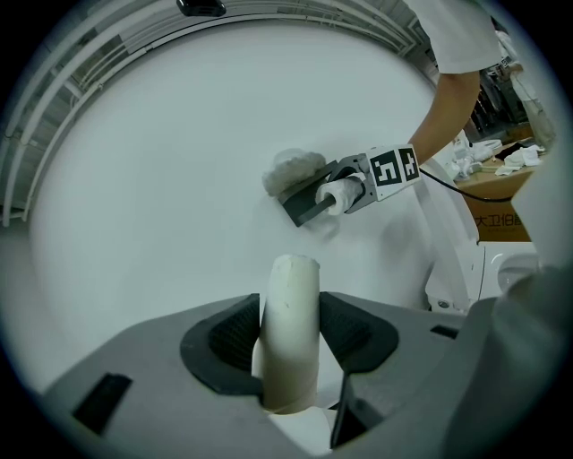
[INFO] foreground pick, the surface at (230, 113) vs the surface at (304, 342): The surface at (304, 342)
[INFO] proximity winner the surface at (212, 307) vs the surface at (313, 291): The surface at (212, 307)
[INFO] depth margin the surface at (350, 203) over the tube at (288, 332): 8.5 inches
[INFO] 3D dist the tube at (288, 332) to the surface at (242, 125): 19.9 inches
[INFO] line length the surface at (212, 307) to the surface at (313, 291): 2.6 inches
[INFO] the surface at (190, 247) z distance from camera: 12.6 inches
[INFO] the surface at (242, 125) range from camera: 14.0 inches
